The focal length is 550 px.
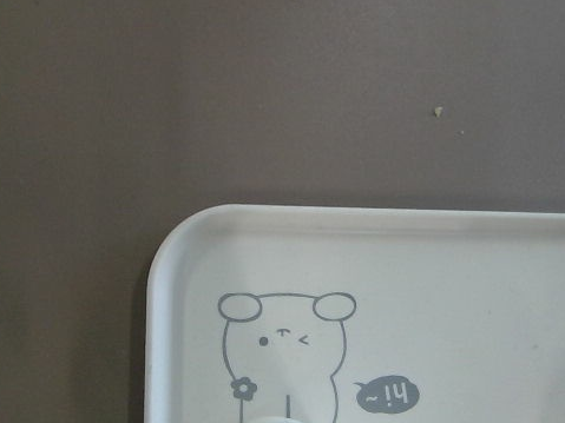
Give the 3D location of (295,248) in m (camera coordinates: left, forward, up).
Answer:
(-0.006, 0.239, -0.016)

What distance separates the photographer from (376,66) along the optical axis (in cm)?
25.7

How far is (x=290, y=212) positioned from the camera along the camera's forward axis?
0.780 feet

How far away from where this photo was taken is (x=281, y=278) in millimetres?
237

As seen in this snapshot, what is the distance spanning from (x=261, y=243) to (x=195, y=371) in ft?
0.198

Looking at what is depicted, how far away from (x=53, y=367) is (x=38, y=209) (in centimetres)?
6.4

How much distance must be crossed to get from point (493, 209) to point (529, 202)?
1.9 centimetres

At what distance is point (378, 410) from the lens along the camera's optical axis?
241 mm

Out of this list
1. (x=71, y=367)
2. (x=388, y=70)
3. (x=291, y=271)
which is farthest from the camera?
(x=388, y=70)

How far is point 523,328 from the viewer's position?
10.28 inches

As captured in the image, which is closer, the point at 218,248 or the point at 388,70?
the point at 218,248

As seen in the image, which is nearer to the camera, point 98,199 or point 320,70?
point 98,199

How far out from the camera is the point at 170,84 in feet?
0.769

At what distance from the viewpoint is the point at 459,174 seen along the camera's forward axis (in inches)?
10.31

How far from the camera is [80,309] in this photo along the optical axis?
0.217 meters

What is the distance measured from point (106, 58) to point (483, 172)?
17.8 centimetres

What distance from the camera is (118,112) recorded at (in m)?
0.228

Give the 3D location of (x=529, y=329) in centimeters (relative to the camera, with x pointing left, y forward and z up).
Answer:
(-11.4, 26.2, -5.5)

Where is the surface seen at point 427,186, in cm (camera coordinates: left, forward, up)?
(-6.7, 25.8, 1.1)

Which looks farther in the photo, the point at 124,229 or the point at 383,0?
the point at 383,0

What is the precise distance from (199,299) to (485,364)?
0.438 feet

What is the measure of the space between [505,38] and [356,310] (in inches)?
5.96

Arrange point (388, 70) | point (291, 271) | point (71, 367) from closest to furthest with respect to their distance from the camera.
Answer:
point (71, 367), point (291, 271), point (388, 70)
